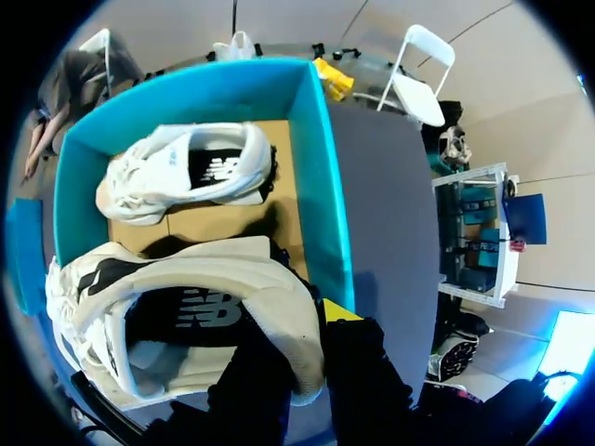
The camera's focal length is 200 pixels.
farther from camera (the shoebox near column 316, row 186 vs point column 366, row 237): point column 366, row 237
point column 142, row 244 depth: 22.8 centimeters
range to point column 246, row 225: 27.6 centimeters
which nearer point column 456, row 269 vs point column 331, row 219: point column 331, row 219
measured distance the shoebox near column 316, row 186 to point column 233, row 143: 12.1 centimeters
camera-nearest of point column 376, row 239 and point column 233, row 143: point column 233, row 143
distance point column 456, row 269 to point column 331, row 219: 130.1 centimeters
